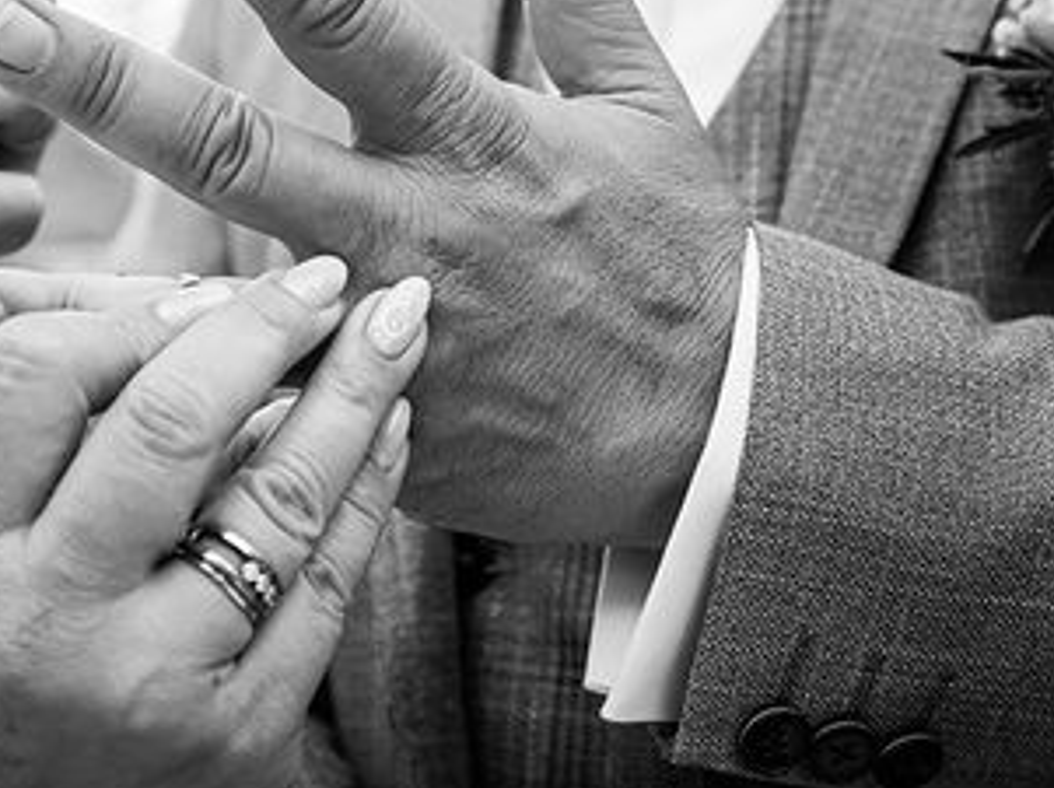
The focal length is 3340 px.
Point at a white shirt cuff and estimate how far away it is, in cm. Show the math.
Pixel: (688, 558)
Endpoints: (621, 723), (754, 236)
Span in the image = √((754 − 621)² + (723 − 236)²) = 505 px
True span ≈ 11.9 cm
Depth = focal length × true span ÷ span in the image = 3340 × 11.9 ÷ 505 = 78.7 cm
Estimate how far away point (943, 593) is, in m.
0.777
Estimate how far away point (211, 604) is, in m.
0.700
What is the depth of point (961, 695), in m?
0.783
